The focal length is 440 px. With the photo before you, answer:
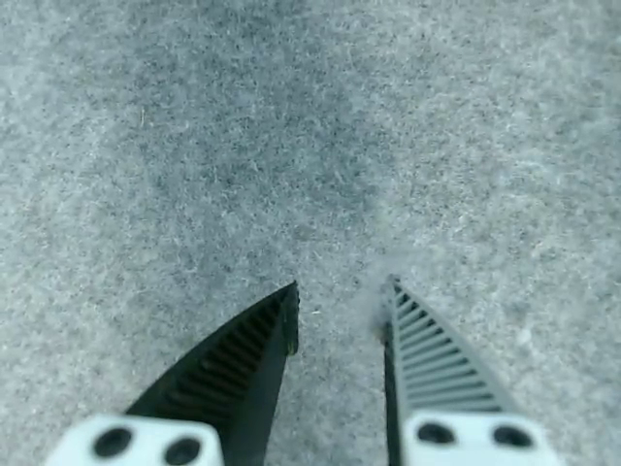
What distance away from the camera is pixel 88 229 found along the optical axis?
0.563ft

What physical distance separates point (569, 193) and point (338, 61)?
0.094 metres

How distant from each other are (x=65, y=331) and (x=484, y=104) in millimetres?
180

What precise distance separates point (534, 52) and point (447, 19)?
0.106ft

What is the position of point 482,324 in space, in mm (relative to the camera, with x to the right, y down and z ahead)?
(62, 33, 158)

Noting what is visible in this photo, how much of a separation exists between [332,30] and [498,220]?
0.091 m

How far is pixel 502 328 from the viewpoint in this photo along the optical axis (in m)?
0.157

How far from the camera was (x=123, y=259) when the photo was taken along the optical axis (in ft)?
0.562

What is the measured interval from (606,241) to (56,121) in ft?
0.682

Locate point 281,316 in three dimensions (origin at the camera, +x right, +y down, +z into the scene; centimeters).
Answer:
(-0.8, 2.3, 12.2)

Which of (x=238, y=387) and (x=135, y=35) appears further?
(x=135, y=35)

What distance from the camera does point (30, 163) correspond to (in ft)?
0.566

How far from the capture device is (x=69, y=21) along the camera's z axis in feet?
0.558

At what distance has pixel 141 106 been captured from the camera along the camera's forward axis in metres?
0.168

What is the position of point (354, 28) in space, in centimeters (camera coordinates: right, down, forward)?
(1.7, -7.5, 16.0)

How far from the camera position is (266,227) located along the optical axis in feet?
0.540

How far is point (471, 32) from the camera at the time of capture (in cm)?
15.6

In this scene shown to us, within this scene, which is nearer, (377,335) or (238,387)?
(238,387)

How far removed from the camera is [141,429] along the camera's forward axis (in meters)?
0.075

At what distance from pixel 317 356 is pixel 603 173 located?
0.120 m

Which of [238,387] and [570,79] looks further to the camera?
[570,79]
